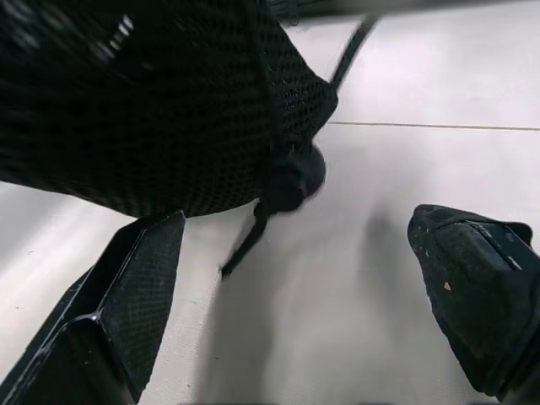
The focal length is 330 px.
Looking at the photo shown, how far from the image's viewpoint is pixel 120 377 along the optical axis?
0.203 feet

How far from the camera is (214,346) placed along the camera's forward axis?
10.5cm

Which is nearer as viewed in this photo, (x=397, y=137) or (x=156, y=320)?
(x=156, y=320)

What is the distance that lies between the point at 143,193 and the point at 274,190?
38 mm

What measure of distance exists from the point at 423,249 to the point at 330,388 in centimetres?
4.4

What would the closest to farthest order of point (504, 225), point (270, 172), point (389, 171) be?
point (504, 225)
point (270, 172)
point (389, 171)

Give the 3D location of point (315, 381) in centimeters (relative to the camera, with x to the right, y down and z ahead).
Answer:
(1.3, 4.9, 9.0)

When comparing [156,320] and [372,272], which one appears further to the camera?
[372,272]

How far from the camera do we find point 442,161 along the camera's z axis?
0.14 metres

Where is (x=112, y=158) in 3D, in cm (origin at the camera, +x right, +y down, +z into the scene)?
(-3.8, -1.1, 8.2)

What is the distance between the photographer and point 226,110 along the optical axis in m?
0.09

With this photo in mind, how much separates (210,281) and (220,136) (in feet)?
0.18

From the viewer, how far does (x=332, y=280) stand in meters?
0.11

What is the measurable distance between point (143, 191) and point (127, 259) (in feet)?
0.12

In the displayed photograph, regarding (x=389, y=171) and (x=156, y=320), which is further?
(x=389, y=171)

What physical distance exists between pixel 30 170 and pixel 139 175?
0.081 feet

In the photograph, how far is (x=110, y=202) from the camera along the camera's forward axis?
99 millimetres

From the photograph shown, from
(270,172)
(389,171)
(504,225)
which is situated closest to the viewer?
(504,225)

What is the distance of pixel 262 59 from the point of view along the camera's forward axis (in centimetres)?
8.5

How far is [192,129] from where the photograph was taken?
0.283 feet

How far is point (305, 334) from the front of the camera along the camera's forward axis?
0.10 meters

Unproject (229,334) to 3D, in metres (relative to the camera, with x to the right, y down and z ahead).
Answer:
(-0.012, 0.043, 0.107)
